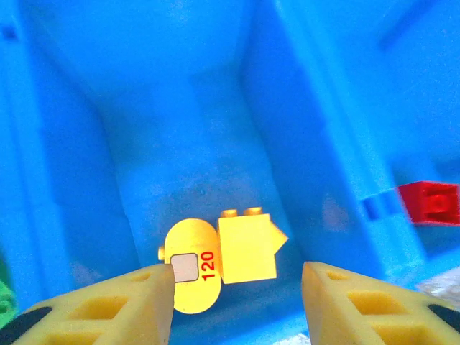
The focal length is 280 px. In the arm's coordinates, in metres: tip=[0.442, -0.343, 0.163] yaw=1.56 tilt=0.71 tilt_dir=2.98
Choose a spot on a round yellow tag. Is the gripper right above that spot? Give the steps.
Round yellow tag: at (190, 277)
Going straight down, the gripper lands at: (221, 265)
Gap right in the picture ~ -0.018 m
Gap up in the picture ~ -0.009 m
Picture right, in the arm's axes = (cos(yaw), sin(yaw)) = (cos(1.56), sin(1.56)) = (0.011, 1.000)
Picture up, in the arm's axes = (-sin(yaw), cos(yaw)) = (-1.000, 0.011)
Move = gap right * picture right + gap up * picture up = -0.018 * (0.011, 1.000) + (-0.009) * (-1.000, 0.011) = (0.009, -0.018) m
Target = tip + move = (0.442, -0.343) + (0.009, -0.018) = (0.451, -0.361) m
Distance to move = sqrt(0.009**2 + (-0.018)**2) = 0.02012 m
Lined up (within 0.02 m)? 0.02012 >= 0.02, so no
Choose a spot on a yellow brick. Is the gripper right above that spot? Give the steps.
Yellow brick: at (246, 248)
Going straight down, the gripper lands at: (221, 265)
Gap right in the picture ~ 0.015 m
Gap up in the picture ~ 0.010 m
Picture right, in the arm's axes = (cos(yaw), sin(yaw)) = (cos(1.56), sin(1.56)) = (0.011, 1.000)
Picture up, in the arm's axes = (-sin(yaw), cos(yaw)) = (-1.000, 0.011)
Move = gap right * picture right + gap up * picture up = 0.015 * (0.011, 1.000) + 0.010 * (-1.000, 0.011) = (-0.010, 0.015) m
Target = tip + move = (0.442, -0.343) + (-0.010, 0.015) = (0.432, -0.328) m
Distance to move = sqrt((-0.010)**2 + 0.015**2) = 0.018 m
Lined up (within 0.02 m)? 0.018 < 0.02, so yes
